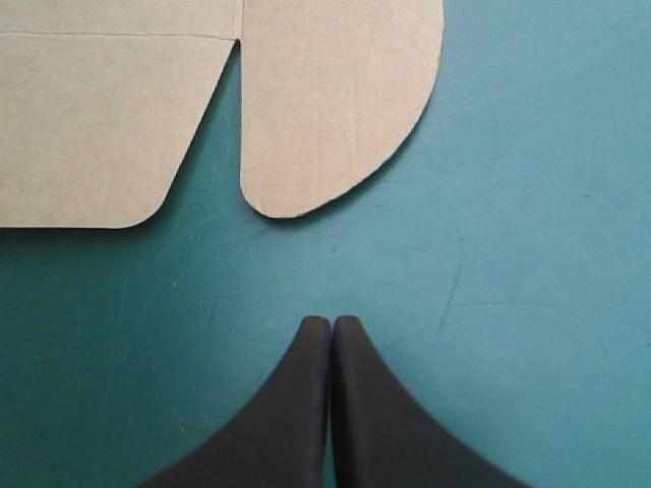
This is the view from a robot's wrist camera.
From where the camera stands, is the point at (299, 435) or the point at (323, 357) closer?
The point at (299, 435)
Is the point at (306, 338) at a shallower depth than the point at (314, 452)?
Nope
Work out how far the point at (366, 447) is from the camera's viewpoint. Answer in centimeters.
About 6.8cm
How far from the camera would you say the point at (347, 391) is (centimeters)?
About 8.6cm
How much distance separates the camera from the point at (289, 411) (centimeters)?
About 7.8cm
